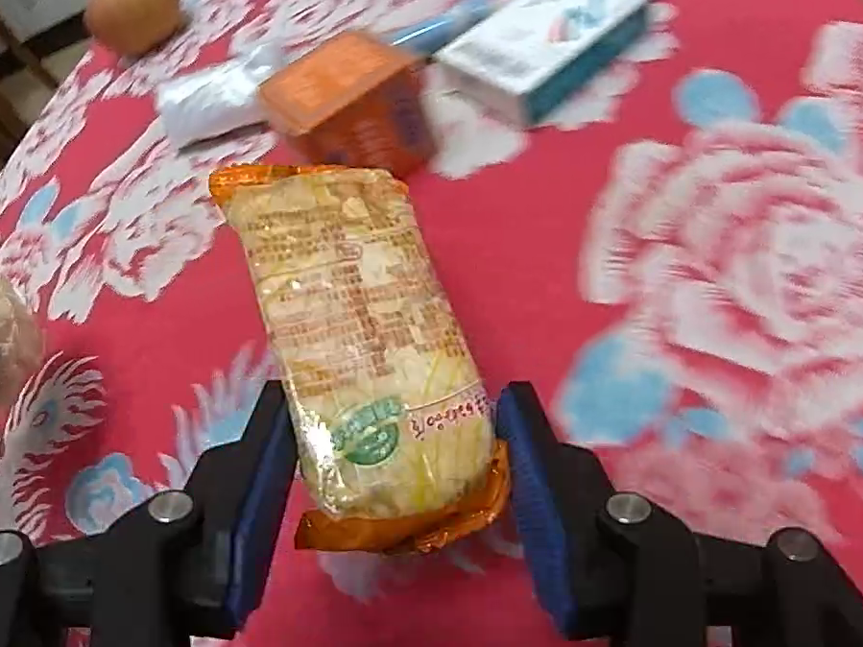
> distance camera the white-and-teal flat box
A rough figure will do.
22 cm
> Compare the orange carton with the snack wrapper: which one is closer to the camera?
The snack wrapper
> Tell me how wide the snack wrapper is. A rough figure will do.
4 cm
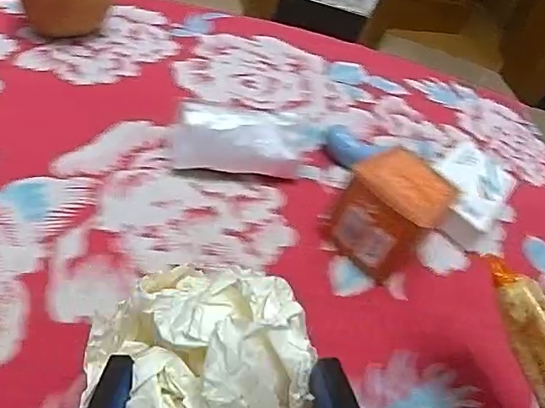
> distance camera the paper ball
A rough figure will do.
11 cm
> Tell me how wide the white shiny packet is. A rough figure will do.
3 cm
